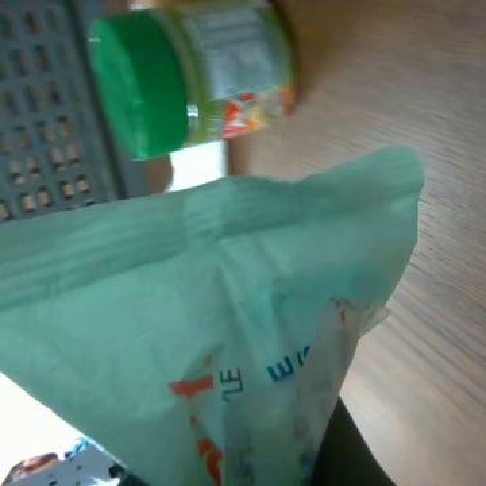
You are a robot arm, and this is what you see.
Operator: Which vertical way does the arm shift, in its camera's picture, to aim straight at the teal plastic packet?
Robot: up
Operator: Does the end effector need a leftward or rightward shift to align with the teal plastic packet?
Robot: left
